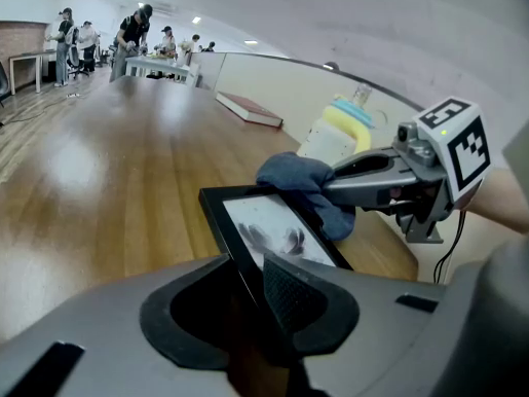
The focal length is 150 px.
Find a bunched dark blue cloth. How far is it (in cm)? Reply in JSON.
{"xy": [308, 183], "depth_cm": 14.9}
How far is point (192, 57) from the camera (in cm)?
196.7
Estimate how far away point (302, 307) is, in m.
0.065
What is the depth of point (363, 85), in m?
0.232
